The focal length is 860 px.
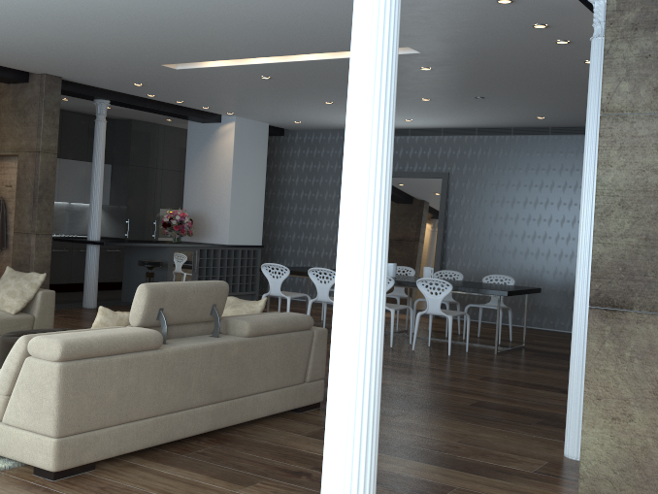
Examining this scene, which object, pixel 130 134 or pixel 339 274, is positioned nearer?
pixel 339 274

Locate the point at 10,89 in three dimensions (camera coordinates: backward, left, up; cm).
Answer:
(-1063, 403, 199)

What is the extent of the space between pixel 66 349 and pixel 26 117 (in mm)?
7040

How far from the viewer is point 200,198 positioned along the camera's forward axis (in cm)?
1398

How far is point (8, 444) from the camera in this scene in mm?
4371

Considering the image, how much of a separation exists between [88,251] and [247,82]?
346cm

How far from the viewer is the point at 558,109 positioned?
11.1 m

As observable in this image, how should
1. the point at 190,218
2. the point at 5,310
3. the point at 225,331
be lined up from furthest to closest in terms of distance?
the point at 190,218, the point at 5,310, the point at 225,331

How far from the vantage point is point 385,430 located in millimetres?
5818

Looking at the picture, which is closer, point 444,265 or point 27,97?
point 27,97

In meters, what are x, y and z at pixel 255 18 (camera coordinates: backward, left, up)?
(-6.97, 0.60, 1.87)

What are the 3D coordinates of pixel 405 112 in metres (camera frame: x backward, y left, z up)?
(-12.13, -1.07, 1.90)

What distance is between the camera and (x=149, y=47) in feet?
27.4

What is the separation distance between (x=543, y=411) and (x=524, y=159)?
6.87 metres

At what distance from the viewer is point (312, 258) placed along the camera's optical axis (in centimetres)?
1500

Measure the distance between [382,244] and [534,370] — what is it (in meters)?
6.45

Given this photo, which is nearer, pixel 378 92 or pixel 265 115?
pixel 378 92

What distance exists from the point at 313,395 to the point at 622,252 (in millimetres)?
2601

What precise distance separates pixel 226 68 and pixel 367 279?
273 inches

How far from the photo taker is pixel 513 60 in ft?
26.8

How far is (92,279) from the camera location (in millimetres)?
11780

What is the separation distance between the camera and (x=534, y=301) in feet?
42.7

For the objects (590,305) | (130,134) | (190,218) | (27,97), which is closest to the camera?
(590,305)
